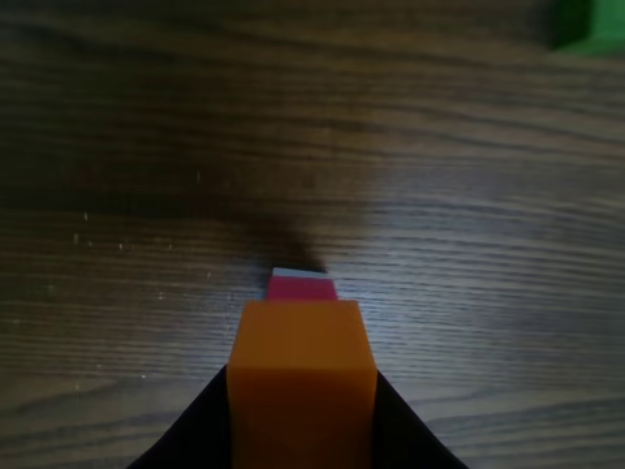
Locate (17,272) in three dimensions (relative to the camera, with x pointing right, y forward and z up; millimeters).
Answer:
(-136, 188, -18)

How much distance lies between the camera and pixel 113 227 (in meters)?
0.19

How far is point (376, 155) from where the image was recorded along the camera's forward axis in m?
0.19

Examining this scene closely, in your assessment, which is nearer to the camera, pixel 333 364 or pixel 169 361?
pixel 333 364

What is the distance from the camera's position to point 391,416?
2.92 inches

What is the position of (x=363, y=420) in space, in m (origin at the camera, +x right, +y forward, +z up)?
(0.009, 0.078, -0.034)

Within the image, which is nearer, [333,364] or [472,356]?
[333,364]

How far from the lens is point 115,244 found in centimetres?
18.9

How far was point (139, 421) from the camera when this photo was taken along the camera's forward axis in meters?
0.20

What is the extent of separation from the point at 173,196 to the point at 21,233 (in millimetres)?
72

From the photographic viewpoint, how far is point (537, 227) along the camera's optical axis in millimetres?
199

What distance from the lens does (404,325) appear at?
0.20 metres

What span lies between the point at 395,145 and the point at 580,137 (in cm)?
8.4

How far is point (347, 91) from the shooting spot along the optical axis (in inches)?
7.26

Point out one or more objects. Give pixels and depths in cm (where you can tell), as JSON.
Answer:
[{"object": "pink cube", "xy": [300, 284]}, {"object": "orange cube", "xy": [302, 358], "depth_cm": 7.7}]

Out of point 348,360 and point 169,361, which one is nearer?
point 348,360

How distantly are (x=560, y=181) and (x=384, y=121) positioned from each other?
0.09m

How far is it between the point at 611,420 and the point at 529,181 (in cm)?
13.3
